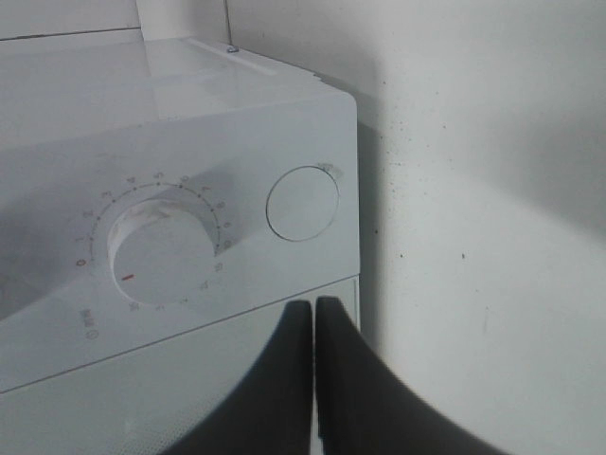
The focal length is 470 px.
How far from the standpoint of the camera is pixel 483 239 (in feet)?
0.54

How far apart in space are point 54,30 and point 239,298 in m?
0.73

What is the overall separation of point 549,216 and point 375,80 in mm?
106

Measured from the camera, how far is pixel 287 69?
0.26 metres

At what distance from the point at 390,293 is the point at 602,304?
113mm

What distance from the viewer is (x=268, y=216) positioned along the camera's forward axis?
0.20 metres

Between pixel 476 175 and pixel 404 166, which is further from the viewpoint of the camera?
pixel 404 166

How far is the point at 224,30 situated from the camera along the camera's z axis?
0.40 m

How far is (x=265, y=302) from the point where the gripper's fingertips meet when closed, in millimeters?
100

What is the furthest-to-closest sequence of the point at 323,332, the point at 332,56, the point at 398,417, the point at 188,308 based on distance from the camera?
the point at 332,56 → the point at 188,308 → the point at 323,332 → the point at 398,417

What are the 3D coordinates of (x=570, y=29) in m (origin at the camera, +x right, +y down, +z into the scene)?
(0.069, -0.046, 0.123)

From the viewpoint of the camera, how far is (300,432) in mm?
65

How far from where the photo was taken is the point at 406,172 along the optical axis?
20.5 centimetres

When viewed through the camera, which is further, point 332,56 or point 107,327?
point 332,56

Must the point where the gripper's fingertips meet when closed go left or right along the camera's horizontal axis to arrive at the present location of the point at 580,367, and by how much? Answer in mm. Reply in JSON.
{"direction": "right", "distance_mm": 78}

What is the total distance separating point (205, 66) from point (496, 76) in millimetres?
172

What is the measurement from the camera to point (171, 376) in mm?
216

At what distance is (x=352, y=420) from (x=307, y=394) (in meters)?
0.01

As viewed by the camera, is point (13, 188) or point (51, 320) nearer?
point (13, 188)

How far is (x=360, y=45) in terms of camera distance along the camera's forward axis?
0.22 metres

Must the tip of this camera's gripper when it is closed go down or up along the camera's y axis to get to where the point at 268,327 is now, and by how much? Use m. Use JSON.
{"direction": "down", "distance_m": 0.025}

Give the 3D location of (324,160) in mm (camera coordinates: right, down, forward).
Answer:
(9, -21, 199)

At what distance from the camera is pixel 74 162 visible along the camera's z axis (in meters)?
0.16

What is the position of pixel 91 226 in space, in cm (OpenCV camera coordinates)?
(-7.7, 0.6, 17.3)

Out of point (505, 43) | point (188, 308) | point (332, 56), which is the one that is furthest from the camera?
point (332, 56)

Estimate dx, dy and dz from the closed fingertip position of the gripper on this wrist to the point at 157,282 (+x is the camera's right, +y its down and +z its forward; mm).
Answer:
(-54, -4, 56)

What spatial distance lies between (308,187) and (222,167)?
0.125 ft
